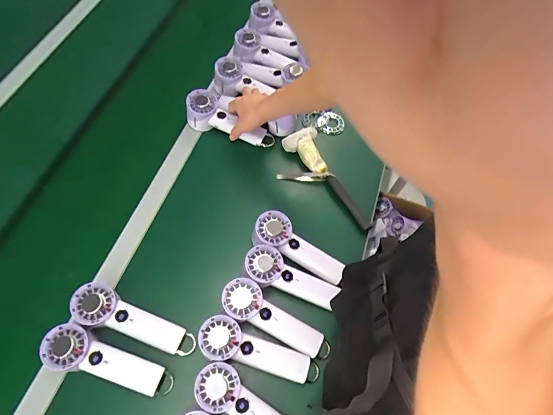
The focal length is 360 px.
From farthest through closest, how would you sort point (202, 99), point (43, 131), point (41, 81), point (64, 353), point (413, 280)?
point (43, 131)
point (41, 81)
point (202, 99)
point (64, 353)
point (413, 280)

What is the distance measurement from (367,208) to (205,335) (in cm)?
62.3

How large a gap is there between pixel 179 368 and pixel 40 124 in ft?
3.746

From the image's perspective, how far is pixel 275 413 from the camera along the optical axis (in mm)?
522

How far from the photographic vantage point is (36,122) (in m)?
1.238

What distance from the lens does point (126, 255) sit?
691 millimetres

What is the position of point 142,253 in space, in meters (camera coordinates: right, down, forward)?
(-0.261, 0.089, 0.688)

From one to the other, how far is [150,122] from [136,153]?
19.1 cm

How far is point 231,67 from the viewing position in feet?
2.744

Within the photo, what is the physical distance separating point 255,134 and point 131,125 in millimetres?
880

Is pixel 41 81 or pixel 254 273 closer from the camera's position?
pixel 254 273

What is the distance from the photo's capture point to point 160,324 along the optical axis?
57.0 cm

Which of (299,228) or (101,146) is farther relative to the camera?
(101,146)

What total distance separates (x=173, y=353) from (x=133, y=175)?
130.8cm

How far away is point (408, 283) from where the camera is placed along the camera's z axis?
373mm

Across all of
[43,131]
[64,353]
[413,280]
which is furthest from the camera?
[43,131]

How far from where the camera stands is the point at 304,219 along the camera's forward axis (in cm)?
82.1

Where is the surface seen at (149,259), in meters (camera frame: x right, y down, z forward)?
(-0.252, 0.103, 0.699)

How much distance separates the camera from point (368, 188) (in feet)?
3.214

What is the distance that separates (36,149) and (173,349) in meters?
1.215

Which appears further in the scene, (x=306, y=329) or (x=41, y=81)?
(x=41, y=81)

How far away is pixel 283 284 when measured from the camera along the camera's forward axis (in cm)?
60.5

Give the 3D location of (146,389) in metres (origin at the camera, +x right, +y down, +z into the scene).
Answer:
(-0.193, 0.269, 0.523)
